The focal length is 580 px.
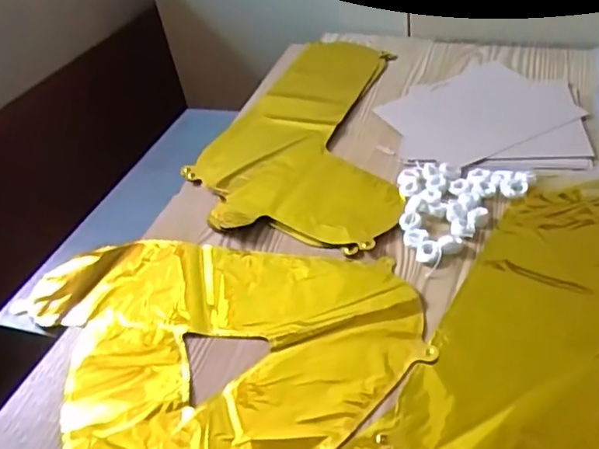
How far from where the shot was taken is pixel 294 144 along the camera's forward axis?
69.6cm

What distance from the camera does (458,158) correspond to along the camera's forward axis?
0.639m

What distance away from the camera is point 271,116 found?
2.447 ft

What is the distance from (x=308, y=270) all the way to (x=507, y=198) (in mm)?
213

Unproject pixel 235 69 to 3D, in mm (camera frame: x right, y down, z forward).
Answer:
(-126, -306, 1158)

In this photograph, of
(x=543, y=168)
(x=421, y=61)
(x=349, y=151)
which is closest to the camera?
(x=543, y=168)

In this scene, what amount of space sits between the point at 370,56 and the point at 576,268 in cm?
48.4

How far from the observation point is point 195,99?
1.204 metres

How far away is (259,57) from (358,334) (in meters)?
0.816

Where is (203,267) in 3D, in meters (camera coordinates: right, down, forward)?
(-0.091, 0.041, 0.556)

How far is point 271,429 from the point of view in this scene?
0.412 meters

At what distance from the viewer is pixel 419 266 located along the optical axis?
51.9 cm

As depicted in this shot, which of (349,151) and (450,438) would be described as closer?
(450,438)

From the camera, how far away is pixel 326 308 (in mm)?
493

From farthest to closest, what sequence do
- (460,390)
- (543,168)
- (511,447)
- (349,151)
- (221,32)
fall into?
(221,32) > (349,151) > (543,168) > (460,390) > (511,447)

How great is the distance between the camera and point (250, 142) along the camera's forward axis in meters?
0.709

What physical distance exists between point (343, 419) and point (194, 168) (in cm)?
37.3

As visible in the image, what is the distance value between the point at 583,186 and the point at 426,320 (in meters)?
0.238

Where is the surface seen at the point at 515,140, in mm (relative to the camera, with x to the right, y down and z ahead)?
(247, -96, 656)

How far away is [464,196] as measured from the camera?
576 mm

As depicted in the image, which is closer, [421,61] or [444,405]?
[444,405]

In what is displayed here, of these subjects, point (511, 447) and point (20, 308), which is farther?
point (20, 308)

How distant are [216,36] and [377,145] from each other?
1.889 ft
